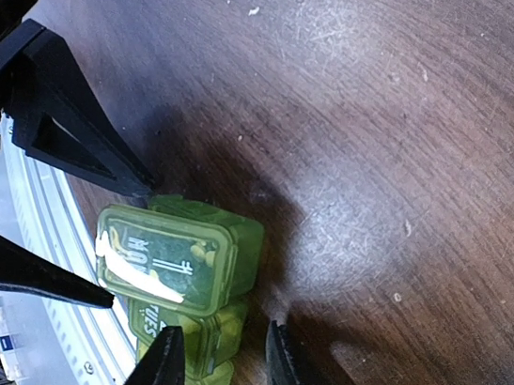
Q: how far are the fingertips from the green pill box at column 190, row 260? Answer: approx 3.2 centimeters
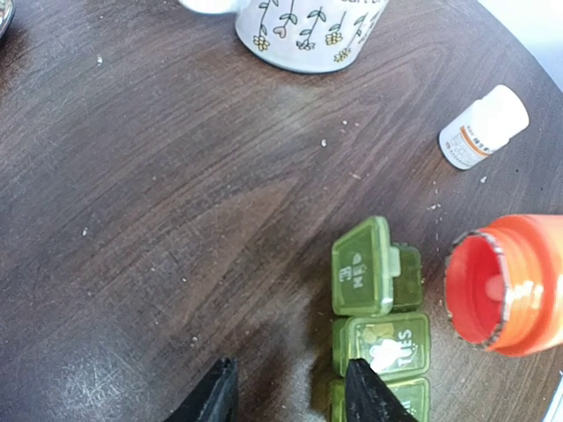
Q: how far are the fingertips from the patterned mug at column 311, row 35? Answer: approx 15.6 centimeters
